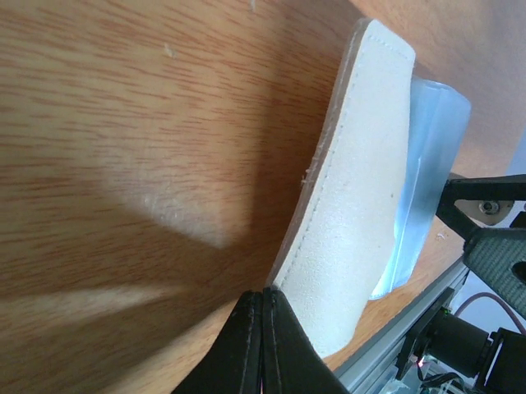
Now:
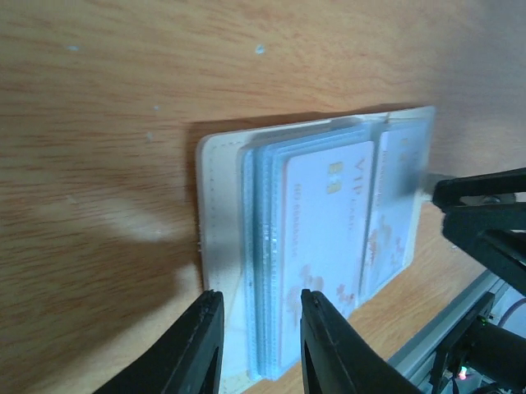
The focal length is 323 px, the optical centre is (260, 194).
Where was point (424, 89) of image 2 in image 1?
[455, 62]
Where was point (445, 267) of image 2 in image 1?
[427, 253]
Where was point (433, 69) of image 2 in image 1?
[465, 44]
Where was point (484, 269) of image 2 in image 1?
[449, 265]
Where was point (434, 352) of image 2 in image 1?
[403, 338]
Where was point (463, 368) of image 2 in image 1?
[424, 355]
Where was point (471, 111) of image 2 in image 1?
[476, 101]
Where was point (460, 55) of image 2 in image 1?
[483, 39]
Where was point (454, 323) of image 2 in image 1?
[422, 312]
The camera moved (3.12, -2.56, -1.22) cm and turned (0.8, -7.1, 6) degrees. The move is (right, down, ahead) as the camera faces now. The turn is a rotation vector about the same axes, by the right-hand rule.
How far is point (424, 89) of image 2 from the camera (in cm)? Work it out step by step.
Match in image 1: (455, 62)
Lens distortion: small
Without the rotation = (455, 62) rotated by (-0.8, 7.1, -6) degrees = (496, 33)
Parallax in x = 496 − 424 = 72 px
Pixels from centre = 496 − 260 = 236 px
Depth = (focal length × move right − pixels from centre × move ahead) ÷ parallax = (323 × 3.12 − 236 × (-1.22)) ÷ 72 = (1007.76 − (-287.92)) ÷ 72 = 1295.68 ÷ 72 = 18.0 cm
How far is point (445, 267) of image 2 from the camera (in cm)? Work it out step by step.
Match in image 1: (427, 253)
Lens distortion: small
Without the rotation = (427, 253) rotated by (-0.8, 7.1, -6) degrees = (488, 241)
Parallax in x = 488 − 445 = 43 px
Pixels from centre = 488 − 260 = 228 px
Depth = (focal length × move right − pixels from centre × move ahead) ÷ parallax = (323 × 3.12 − 228 × (-1.22)) ÷ 43 = (1007.76 − (-278.16)) ÷ 43 = 1285.92 ÷ 43 = 29.9 cm
